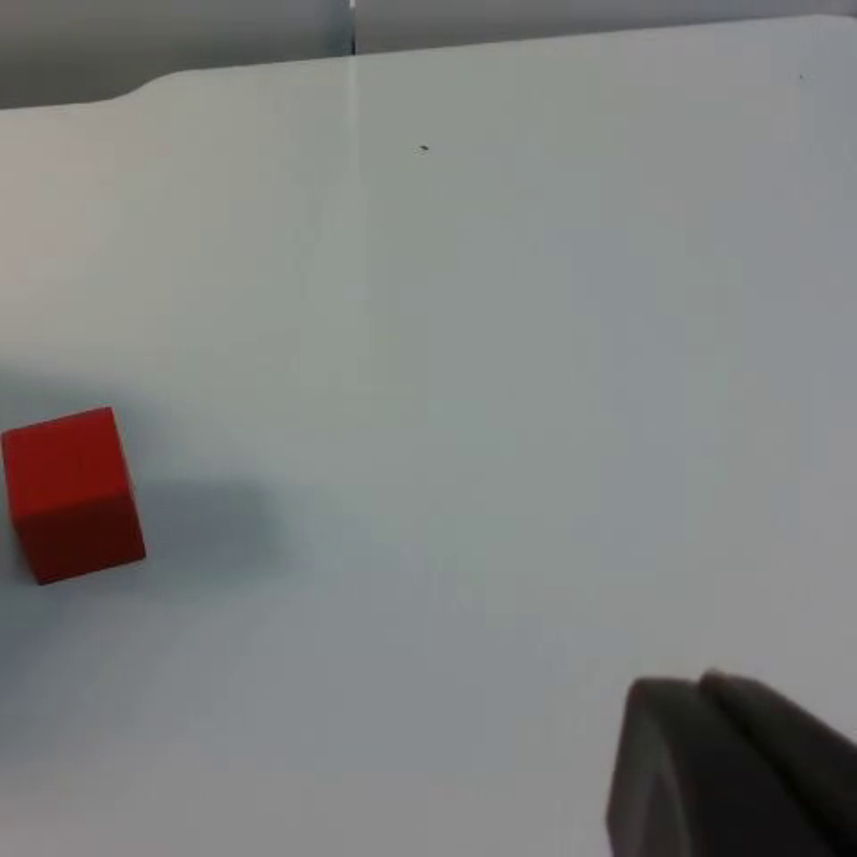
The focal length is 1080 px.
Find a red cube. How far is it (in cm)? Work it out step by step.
Pixel: (74, 513)
Edge pixels: (51, 422), (89, 572)
Size in pixels = √((89 - 51)² + (572 - 422)²) = 155 px
Real size ≈ 6.7 cm
Distance = focal length × real size / size in pixels = 1080 × 6.7 / 155 = 46.7 cm
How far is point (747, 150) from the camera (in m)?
0.654
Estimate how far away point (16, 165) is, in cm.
68.8
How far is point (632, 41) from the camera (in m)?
0.743
